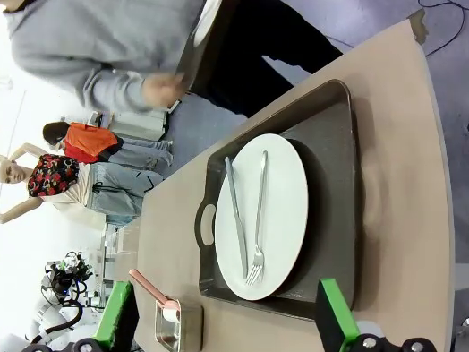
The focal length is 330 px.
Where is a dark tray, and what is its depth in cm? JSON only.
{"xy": [322, 134], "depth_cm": 42.6}
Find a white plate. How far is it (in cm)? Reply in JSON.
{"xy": [284, 210], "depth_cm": 45.1}
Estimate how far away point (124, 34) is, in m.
0.66
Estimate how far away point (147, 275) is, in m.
1.11
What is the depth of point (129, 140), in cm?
405.7
